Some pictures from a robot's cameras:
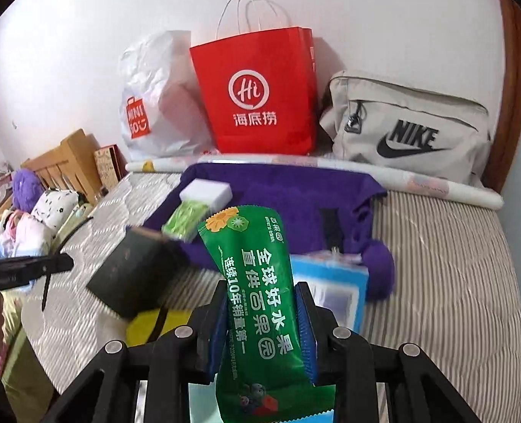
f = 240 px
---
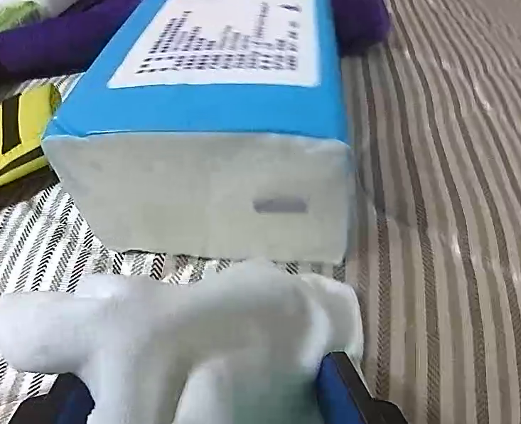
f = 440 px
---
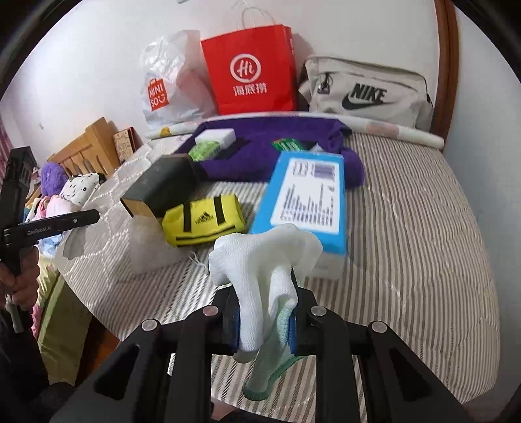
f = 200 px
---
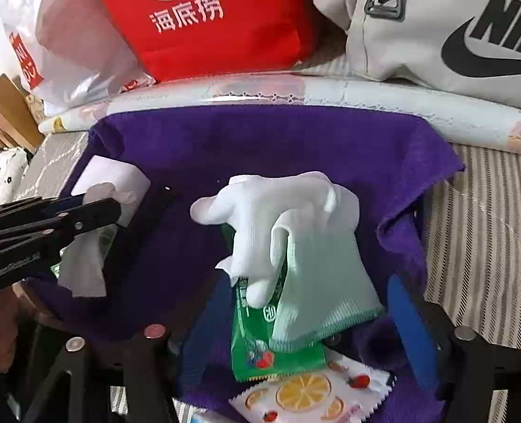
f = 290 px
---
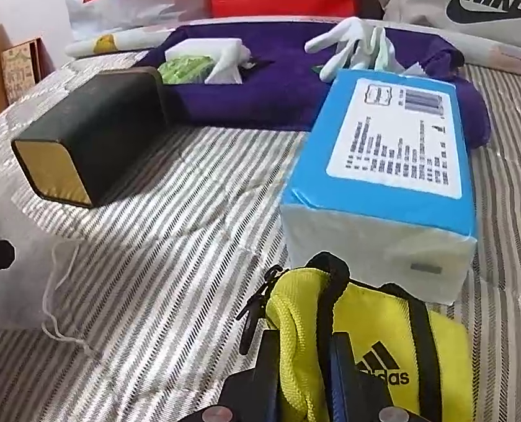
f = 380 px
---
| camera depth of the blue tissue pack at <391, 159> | 18 centimeters |
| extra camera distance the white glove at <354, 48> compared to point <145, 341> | 14 centimeters |
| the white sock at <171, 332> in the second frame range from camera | 9 centimeters |
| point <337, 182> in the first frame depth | 37 centimeters |
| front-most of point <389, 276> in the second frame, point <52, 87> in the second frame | point <389, 276> in the second frame |
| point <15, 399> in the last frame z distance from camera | 17 centimeters |
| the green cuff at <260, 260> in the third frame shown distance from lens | 10 centimeters |
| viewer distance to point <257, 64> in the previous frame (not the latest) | 28 centimeters |
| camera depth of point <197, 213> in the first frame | 35 centimeters |
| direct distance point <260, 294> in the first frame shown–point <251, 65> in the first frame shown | 42 centimeters |
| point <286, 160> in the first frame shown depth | 42 centimeters |
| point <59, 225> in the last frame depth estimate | 27 centimeters |
